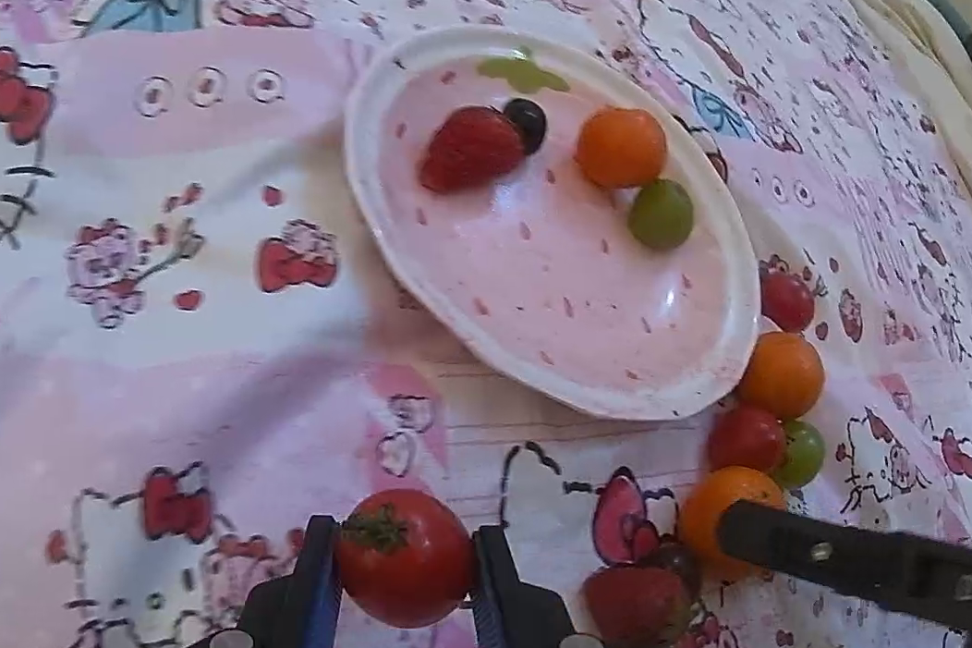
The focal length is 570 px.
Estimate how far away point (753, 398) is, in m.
0.21
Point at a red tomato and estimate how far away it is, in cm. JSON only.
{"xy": [400, 556], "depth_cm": 10.0}
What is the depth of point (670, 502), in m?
0.20
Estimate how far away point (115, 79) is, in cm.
17.4
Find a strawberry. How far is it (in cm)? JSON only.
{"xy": [469, 151], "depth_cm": 20.4}
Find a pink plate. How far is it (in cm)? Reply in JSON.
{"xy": [374, 191], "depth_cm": 18.4}
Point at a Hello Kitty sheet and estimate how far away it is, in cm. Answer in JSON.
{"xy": [30, 356], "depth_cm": 13.7}
